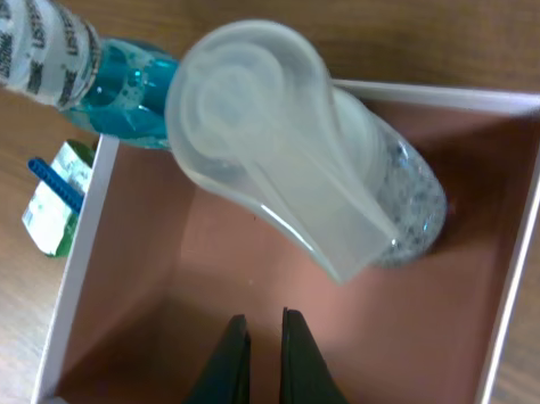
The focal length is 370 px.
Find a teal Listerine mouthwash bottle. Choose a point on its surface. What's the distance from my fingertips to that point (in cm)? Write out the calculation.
Where the fingertips would meet: pixel (250, 334), depth ≈ 9.5 cm
Teal Listerine mouthwash bottle: pixel (22, 44), depth ≈ 10.4 cm
Ahead = object depth - fingertip depth = 10.4 - 9.5 = 0.9 cm
Right of the fingertips ≈ -6.5 cm
Down from the fingertips ≈ -7.9 cm
Total distance = sqrt(ahead^2 + right^2 + down^2) = sqrt(0.9^2 + (-6.5)^2 + (-7.9)^2) = 10.3 cm
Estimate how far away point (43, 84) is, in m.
0.116
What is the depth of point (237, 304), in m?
0.251
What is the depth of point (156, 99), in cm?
13.1
